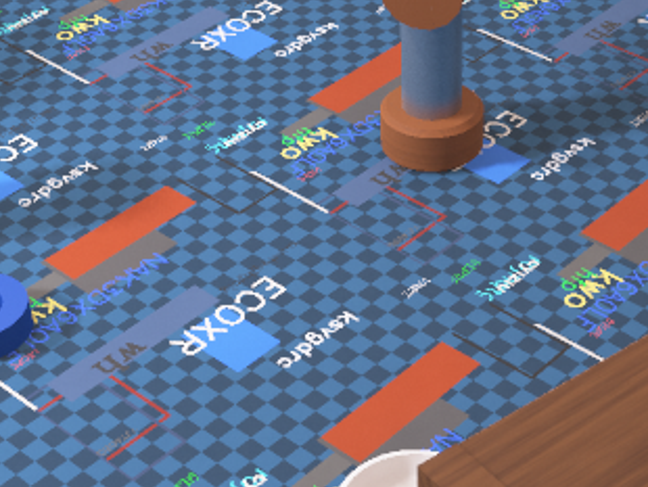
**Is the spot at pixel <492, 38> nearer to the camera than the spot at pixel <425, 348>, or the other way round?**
spot at pixel <425, 348>

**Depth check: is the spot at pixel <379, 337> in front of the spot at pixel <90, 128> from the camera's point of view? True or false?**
true

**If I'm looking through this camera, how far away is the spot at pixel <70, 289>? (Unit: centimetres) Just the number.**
99.2

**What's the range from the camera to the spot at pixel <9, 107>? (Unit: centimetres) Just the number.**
115.8

